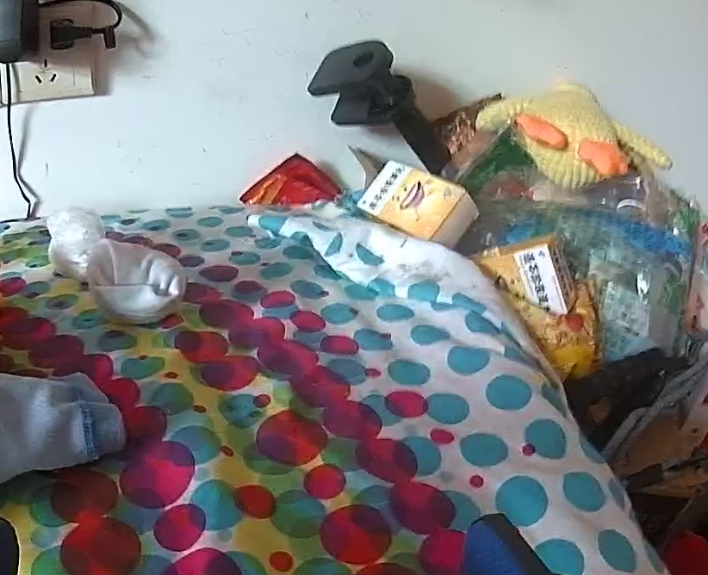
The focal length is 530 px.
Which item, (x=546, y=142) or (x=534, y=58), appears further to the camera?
(x=534, y=58)

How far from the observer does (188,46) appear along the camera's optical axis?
16.77 inches

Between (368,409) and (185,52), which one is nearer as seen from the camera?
(368,409)

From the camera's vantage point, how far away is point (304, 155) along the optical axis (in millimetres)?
512

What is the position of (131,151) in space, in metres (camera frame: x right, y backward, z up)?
(-0.199, -0.452, 0.132)

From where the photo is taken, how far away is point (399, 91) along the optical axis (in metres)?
0.438

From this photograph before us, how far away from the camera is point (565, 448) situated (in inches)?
9.69

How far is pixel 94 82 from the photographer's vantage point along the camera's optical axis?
406mm

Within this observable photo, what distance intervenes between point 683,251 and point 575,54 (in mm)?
265

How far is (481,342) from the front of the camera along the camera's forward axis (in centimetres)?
31.5

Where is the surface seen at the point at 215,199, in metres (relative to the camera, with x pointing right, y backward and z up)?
(-0.131, -0.502, 0.088)

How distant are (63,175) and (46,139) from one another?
0.130ft

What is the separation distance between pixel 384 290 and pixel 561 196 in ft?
0.668

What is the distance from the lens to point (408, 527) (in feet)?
0.672

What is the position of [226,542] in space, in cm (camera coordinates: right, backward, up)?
(-4.6, -18.1, -9.7)

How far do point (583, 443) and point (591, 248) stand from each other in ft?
0.714

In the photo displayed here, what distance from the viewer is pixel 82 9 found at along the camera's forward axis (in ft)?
1.215

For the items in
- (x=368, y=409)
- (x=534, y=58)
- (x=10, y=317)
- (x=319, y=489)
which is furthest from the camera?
(x=534, y=58)

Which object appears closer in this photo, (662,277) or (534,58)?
(662,277)

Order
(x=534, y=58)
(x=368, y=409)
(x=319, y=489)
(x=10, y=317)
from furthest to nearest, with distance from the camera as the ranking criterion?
(x=534, y=58), (x=10, y=317), (x=368, y=409), (x=319, y=489)

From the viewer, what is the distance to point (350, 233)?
39.4 centimetres

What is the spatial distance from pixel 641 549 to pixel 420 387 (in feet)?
0.489

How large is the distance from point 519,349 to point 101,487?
248 mm
